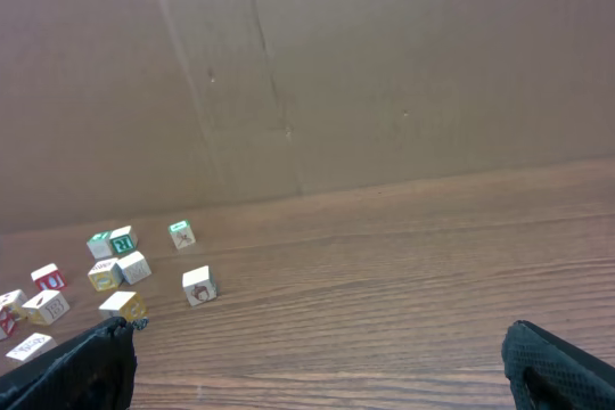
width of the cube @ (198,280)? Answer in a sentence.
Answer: The cube @ (198,280) has a width of 3.4 cm.
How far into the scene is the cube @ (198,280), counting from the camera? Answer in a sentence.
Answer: Looking through the camera, the cube @ (198,280) is about 41.8 cm away.
